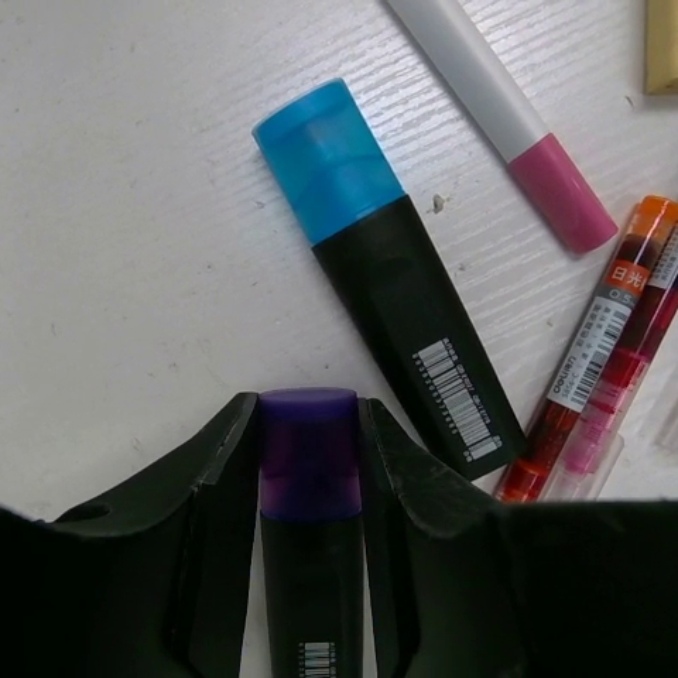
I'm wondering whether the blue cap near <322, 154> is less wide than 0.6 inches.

No

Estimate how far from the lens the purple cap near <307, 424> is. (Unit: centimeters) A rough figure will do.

13

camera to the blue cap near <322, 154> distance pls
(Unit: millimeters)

130

